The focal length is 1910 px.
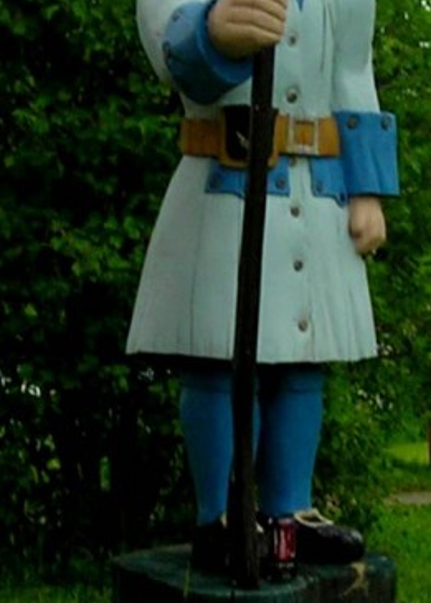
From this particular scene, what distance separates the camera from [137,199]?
24.8 ft

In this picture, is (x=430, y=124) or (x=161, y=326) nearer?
(x=161, y=326)

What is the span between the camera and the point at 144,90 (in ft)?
24.8

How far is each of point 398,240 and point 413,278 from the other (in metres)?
0.20

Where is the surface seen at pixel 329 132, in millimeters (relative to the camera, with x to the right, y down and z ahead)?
(334, -493, 5570)

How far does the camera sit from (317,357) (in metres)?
5.47

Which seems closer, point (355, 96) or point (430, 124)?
point (355, 96)

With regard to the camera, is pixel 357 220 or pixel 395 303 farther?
pixel 395 303

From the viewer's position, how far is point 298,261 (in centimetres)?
545

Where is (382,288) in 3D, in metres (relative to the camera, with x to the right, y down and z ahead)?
(0.72, -0.06, 8.28)

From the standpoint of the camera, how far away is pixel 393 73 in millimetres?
8071

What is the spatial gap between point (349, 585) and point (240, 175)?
1.21 meters

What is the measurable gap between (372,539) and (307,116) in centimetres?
446

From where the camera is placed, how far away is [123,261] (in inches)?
288

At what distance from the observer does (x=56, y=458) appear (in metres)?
8.24

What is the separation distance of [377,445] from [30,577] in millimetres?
1606

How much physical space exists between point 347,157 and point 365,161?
0.06m

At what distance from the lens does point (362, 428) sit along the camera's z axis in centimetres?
822

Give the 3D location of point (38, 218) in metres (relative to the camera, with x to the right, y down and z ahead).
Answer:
(-0.70, -0.33, 7.55)

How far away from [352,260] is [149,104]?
216 centimetres

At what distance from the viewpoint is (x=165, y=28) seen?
17.4 feet
